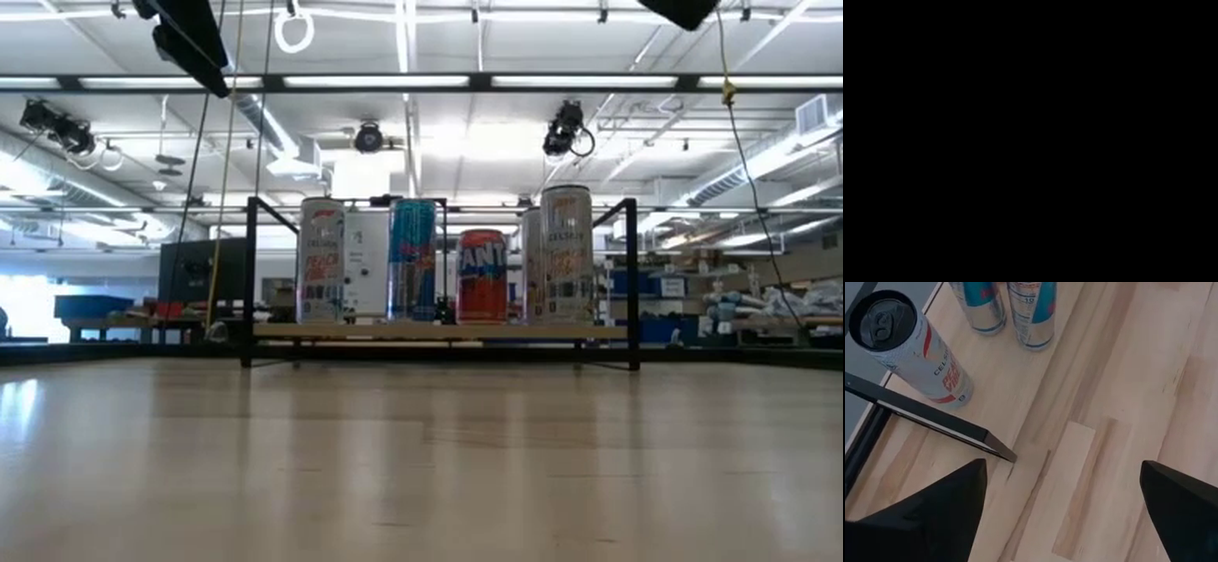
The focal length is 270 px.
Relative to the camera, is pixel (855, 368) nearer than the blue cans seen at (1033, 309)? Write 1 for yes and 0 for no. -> 0
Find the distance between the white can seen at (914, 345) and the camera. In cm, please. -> roughly 22.4 cm
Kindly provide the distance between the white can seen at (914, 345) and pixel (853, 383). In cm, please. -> roughly 6.1 cm
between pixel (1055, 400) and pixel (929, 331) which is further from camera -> pixel (1055, 400)
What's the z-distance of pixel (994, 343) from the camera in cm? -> roughly 38.1 cm
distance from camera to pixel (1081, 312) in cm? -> roughly 43.3 cm
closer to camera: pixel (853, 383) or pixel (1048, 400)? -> pixel (853, 383)
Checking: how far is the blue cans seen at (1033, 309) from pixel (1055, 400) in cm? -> roughly 14.7 cm
